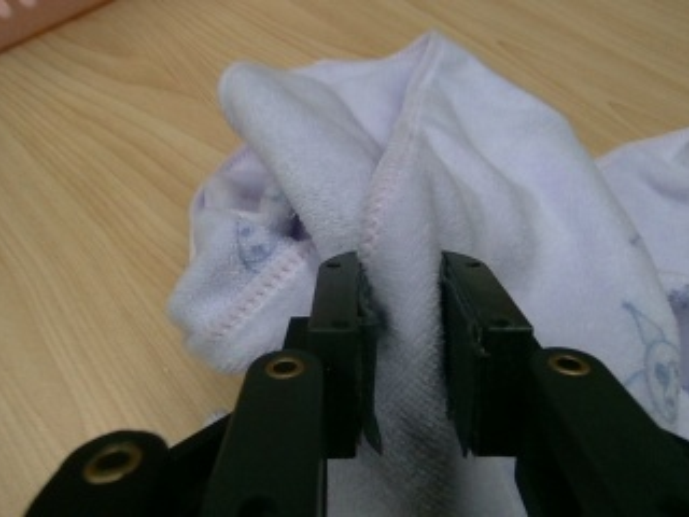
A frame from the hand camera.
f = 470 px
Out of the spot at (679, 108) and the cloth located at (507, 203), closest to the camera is the cloth located at (507, 203).
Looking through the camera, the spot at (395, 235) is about 10.4 centimeters away.
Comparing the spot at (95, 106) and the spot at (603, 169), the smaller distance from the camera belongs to the spot at (603, 169).
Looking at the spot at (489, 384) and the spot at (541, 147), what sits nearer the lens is the spot at (489, 384).
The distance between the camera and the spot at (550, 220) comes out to 16.9 centimeters.
